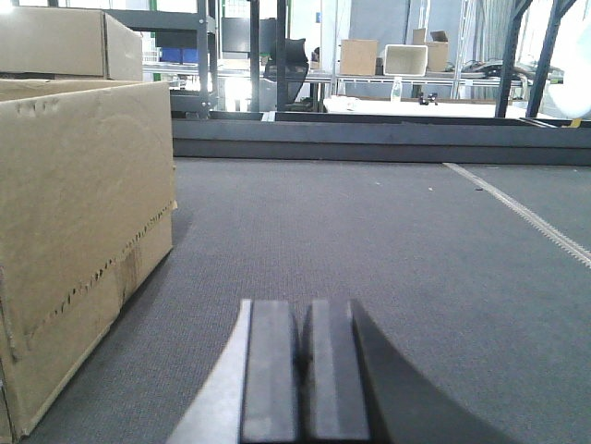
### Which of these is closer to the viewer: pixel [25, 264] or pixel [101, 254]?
pixel [25, 264]

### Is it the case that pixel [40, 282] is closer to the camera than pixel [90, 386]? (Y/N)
Y

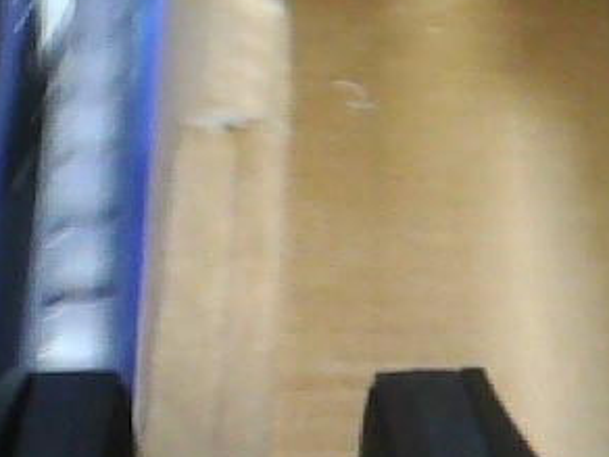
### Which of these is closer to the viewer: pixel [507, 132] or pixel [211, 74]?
pixel [211, 74]

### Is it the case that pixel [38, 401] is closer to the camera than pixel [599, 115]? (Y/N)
Y

